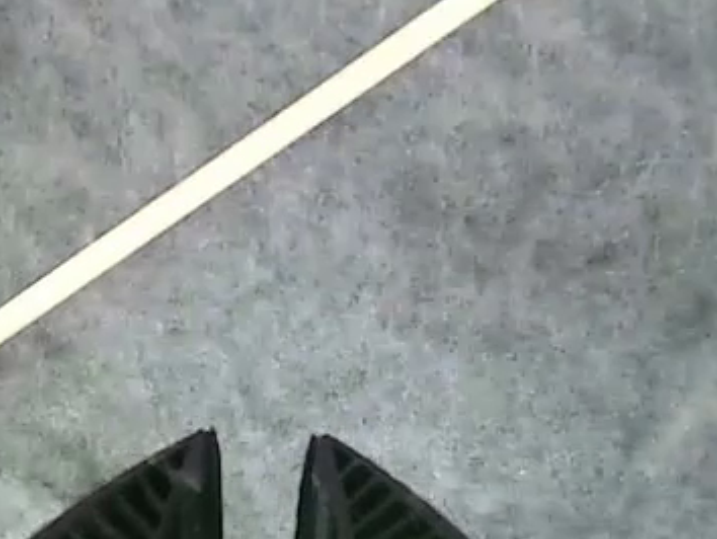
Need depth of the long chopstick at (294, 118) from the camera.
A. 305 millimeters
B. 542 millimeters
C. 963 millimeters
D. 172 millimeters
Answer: D. 172 millimeters
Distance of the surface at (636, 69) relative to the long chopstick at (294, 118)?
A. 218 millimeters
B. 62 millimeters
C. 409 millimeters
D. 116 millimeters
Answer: B. 62 millimeters
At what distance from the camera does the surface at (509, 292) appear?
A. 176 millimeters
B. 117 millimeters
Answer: A. 176 millimeters
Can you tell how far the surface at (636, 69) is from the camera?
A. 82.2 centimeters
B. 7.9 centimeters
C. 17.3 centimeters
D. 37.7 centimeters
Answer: C. 17.3 centimeters
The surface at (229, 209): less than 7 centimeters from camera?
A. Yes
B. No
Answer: B. No
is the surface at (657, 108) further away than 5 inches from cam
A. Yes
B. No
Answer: A. Yes
